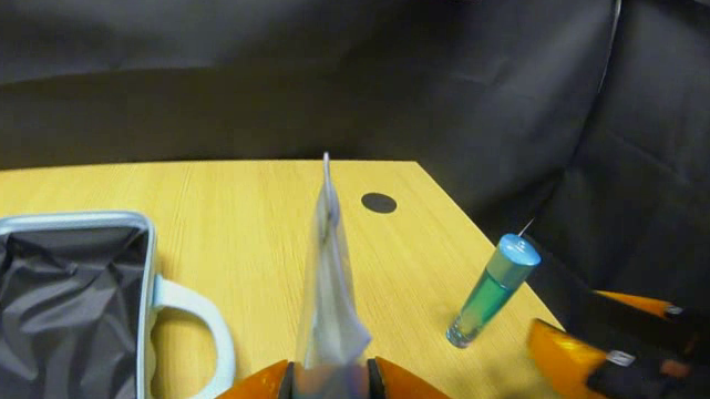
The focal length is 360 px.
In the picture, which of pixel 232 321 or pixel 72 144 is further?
pixel 72 144

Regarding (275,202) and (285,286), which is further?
(275,202)

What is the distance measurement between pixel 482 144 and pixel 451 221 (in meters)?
0.259

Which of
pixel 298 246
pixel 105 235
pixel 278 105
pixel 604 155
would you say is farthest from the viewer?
pixel 604 155

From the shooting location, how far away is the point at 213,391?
0.655 feet

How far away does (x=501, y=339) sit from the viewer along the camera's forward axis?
0.322m

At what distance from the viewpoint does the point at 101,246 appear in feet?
0.921

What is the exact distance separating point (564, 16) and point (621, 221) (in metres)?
0.513

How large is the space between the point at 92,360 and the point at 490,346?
0.371 meters

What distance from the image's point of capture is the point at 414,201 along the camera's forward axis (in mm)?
539

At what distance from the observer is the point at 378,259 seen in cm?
41.0

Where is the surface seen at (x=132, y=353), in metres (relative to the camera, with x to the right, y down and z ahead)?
(-0.174, 0.136, 0.210)

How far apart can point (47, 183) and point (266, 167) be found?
38.4 centimetres

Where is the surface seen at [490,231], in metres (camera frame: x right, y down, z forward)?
(0.349, 0.090, 0.853)

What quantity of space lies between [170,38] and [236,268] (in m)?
0.363

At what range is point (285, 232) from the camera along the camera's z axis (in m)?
0.423

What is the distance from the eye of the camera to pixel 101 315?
23.2cm

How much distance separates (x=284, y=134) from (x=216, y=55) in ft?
0.590

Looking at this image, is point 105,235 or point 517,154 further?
point 517,154

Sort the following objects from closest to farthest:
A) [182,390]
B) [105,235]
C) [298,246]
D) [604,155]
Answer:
[182,390] < [105,235] < [298,246] < [604,155]

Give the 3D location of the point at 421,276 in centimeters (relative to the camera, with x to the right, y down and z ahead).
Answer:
(7.8, 10.2, 39.6)

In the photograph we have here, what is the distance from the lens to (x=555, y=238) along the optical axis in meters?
0.800

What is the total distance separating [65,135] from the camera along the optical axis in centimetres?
40.6
